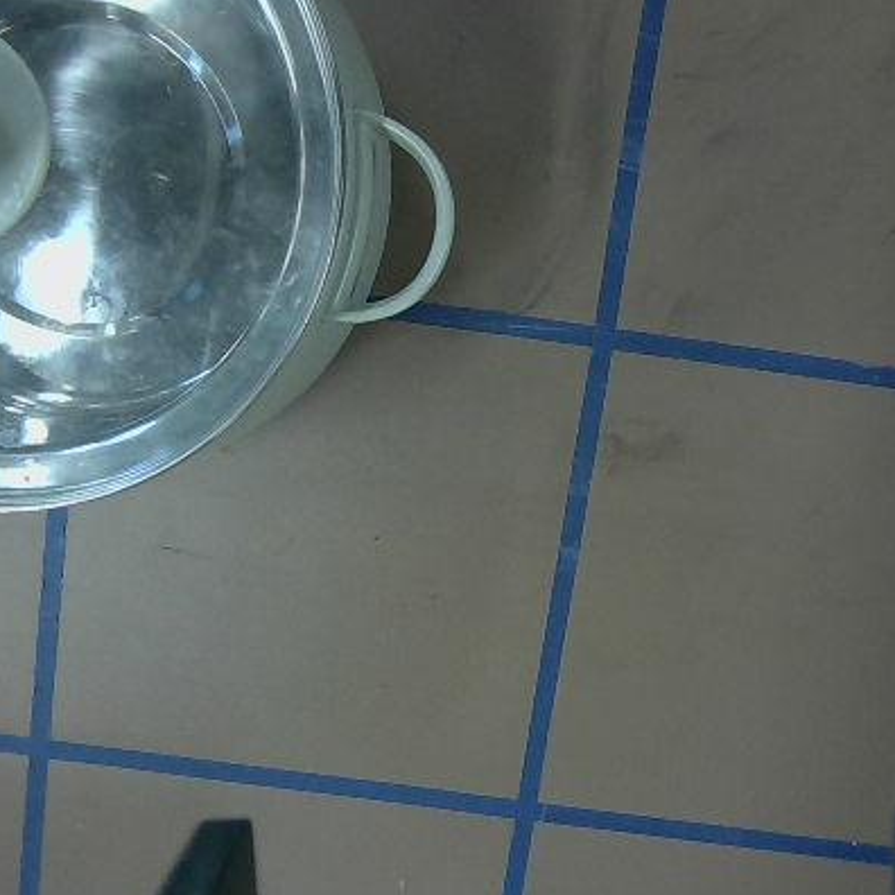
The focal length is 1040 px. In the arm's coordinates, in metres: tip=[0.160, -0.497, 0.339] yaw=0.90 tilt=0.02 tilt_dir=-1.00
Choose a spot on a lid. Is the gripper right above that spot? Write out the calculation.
Lid: at (64, 340)
Going straight down, the gripper lands at: (521, 488)
Gap right in the picture ≈ -0.170 m
Gap up in the picture ≈ 0.076 m
Picture right, in the arm's axes = (cos(yaw), sin(yaw)) = (cos(0.90), sin(0.90)) = (0.622, 0.783)
Picture up, in the arm's axes = (-sin(yaw), cos(yaw)) = (-0.783, 0.622)
Move = gap right × picture right + gap up × picture up = -0.170 × (0.622, 0.783) + 0.076 × (-0.783, 0.622) = (-0.165, -0.086) m
Goal = tip + move = (0.160, -0.497) + (-0.165, -0.086) = (-0.005, -0.583) m
Length of the move = √((-0.165)² + (-0.086)²) = 0.186 m
Lined up (within 0.02 m)? 0.186 ≥ 0.02, so no
